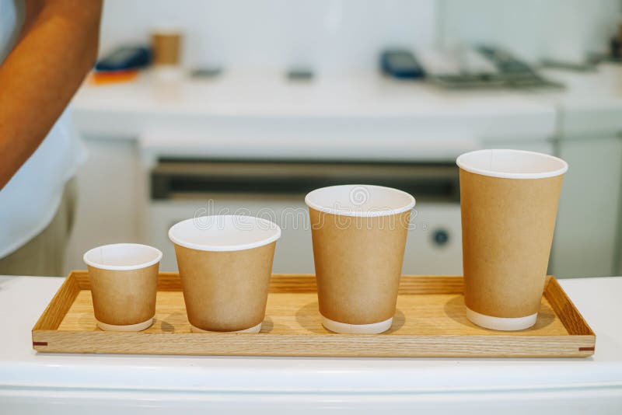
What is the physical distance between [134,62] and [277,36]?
1.40 feet

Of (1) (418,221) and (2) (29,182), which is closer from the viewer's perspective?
(2) (29,182)

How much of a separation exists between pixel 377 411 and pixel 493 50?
1.33 meters

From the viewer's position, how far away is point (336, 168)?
150 centimetres

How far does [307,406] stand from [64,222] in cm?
74

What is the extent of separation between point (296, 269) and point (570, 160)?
2.01 feet

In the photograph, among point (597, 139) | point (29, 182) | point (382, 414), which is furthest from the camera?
point (597, 139)

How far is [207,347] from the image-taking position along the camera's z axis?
556 mm

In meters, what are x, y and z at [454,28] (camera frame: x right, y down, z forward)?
(0.37, -0.47, 1.84)

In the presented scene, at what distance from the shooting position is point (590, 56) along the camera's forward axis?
1.38m

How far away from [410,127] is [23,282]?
3.16 feet

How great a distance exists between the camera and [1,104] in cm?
73

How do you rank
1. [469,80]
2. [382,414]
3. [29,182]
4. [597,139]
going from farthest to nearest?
1. [469,80]
2. [597,139]
3. [29,182]
4. [382,414]

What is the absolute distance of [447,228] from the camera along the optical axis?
1530mm

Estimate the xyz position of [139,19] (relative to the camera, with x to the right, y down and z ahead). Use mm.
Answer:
(-502, -552, 2059)

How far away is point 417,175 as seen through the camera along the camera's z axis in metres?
1.50

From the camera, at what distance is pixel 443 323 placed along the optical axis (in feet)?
2.03

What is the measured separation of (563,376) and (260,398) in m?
0.23

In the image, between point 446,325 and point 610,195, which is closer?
point 446,325

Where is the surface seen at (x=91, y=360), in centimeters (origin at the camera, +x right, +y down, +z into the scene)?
(-17, 12, 55)

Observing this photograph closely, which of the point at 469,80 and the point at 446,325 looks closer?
the point at 446,325

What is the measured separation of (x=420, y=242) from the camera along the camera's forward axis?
5.04ft

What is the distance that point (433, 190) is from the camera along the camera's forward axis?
1554 mm
